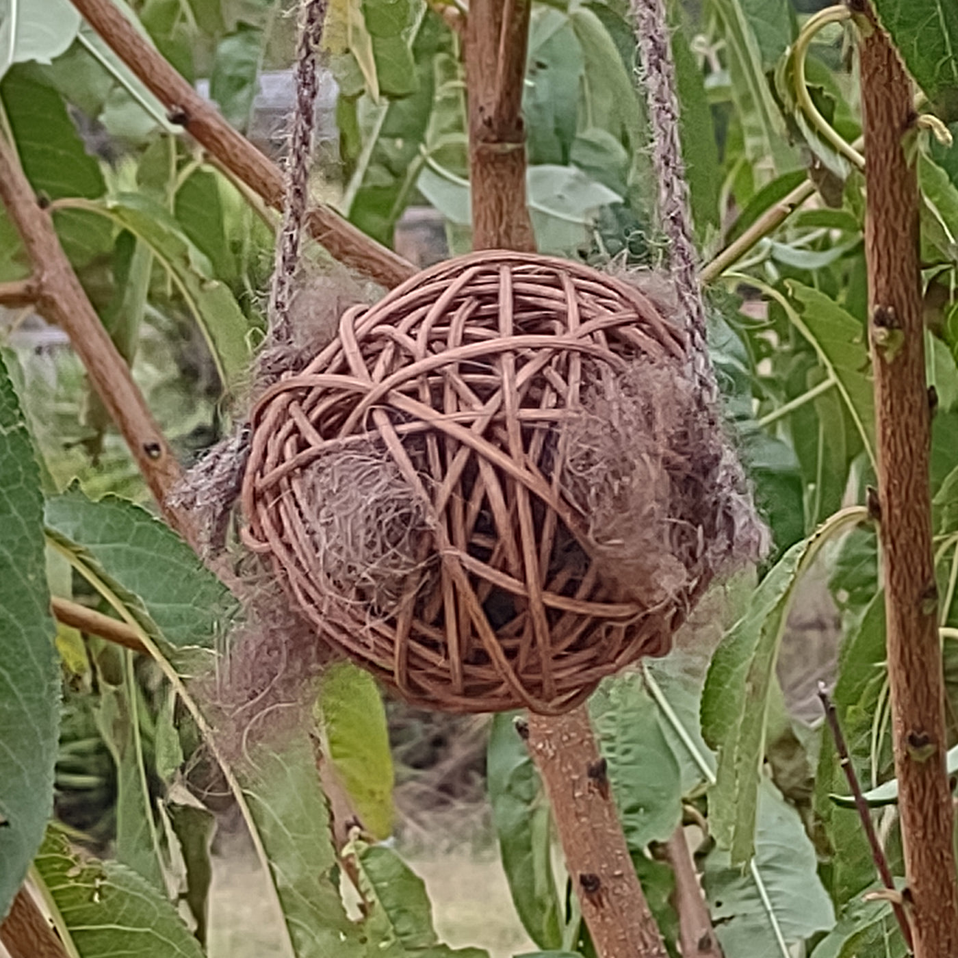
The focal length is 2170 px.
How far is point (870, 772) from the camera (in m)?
0.571
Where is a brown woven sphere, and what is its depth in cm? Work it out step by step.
Pixel: (469, 485)
Opposite edges: (449, 707), (488, 251)
Size in pixels = sqrt((488 - 449)**2 + (707 - 251)**2) = 458 px
Physical size ~ 8.3 cm
Depth = focal length * physical size / size in pixels = 2170 * 8.3 / 458 = 39.3 cm
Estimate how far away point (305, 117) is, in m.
0.421
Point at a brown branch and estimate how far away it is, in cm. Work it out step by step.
Pixel: (862, 809)
Opposite edges: (820, 682), (910, 948)
Size in pixels = sqrt((910 - 820)**2 + (948 - 682)**2) = 281 px
Physical size ~ 5.7 cm
Depth = focal length * physical size / size in pixels = 2170 * 5.7 / 281 = 44.0 cm
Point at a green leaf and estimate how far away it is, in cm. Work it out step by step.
Pixel: (753, 692)
Opposite edges: (718, 841), (836, 514)
Size in pixels = sqrt((836 - 718)**2 + (841 - 514)**2) = 348 px
Physical size ~ 7.9 cm
Depth = focal length * physical size / size in pixels = 2170 * 7.9 / 348 = 49.3 cm
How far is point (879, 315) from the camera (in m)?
0.424
